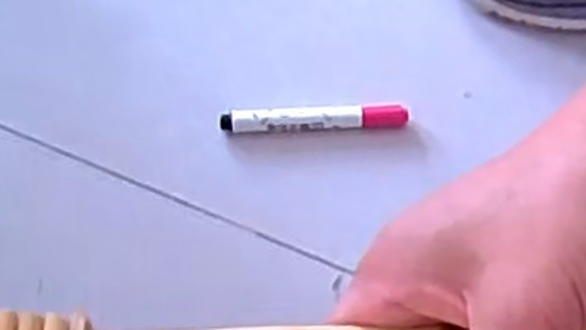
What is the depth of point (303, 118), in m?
0.558
